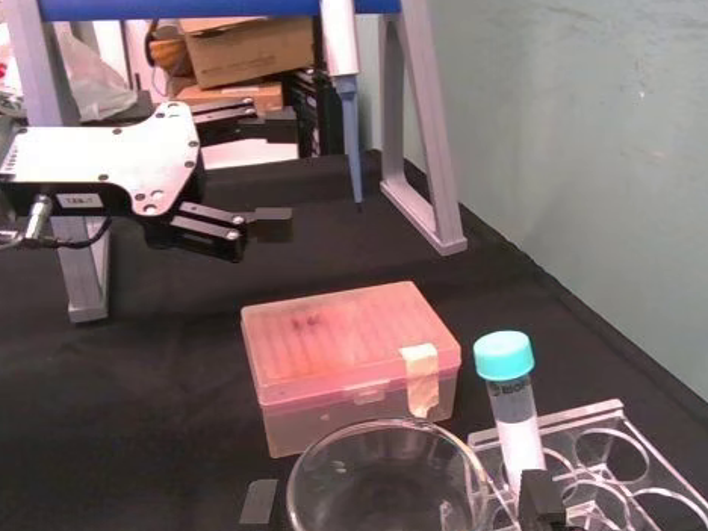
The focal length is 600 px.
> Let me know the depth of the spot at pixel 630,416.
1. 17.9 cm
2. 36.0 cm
2.
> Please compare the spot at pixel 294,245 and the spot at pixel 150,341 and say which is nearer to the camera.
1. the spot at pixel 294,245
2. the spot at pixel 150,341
2.
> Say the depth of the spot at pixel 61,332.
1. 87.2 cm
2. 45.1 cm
2.
